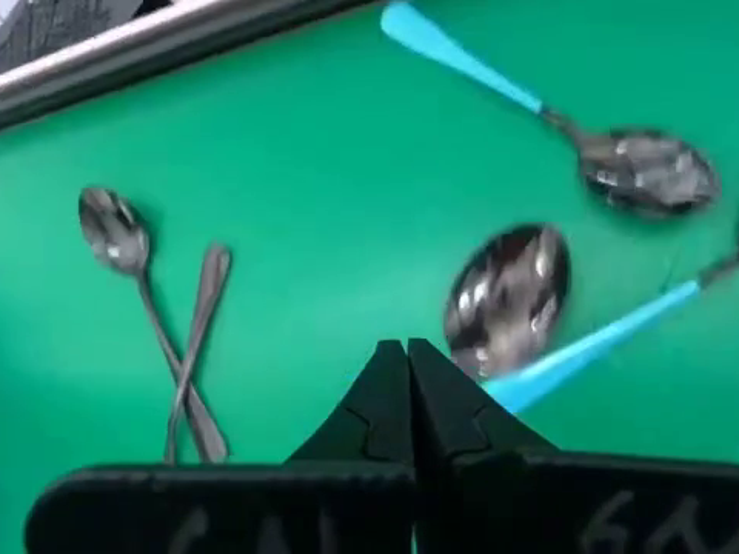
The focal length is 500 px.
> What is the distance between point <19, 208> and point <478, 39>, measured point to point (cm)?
About 32.3 centimetres
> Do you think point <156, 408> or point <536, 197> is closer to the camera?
Point <536, 197>
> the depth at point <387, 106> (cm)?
About 25.3 centimetres
